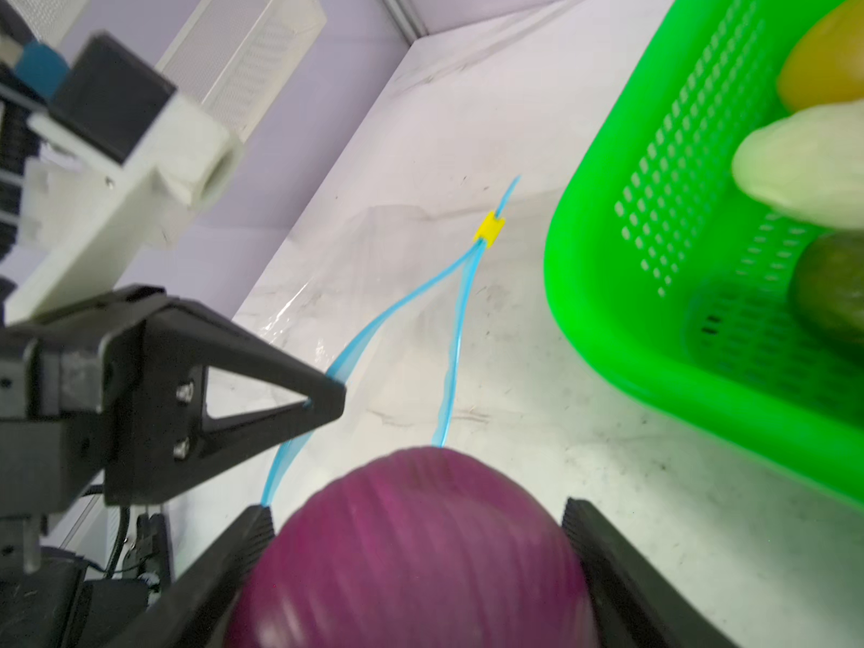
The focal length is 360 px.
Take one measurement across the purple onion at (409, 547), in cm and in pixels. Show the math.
Actual span: about 5.8 cm
Edge pixels: (268, 547), (570, 547)
Span in pixels = 570 - 268 = 302 px
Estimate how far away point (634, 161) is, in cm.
16.0
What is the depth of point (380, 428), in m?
0.295
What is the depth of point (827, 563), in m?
0.137
